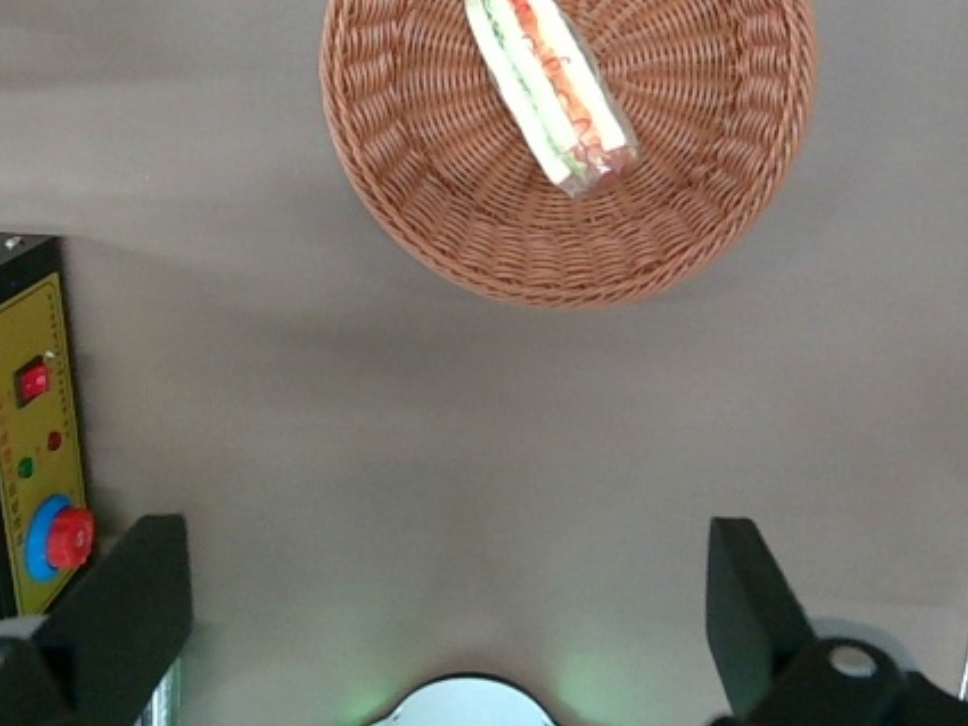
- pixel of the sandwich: (550, 76)
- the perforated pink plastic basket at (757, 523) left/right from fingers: perforated pink plastic basket not found
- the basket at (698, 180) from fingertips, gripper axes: right: 13 centimetres, up: 3 centimetres, forward: 42 centimetres
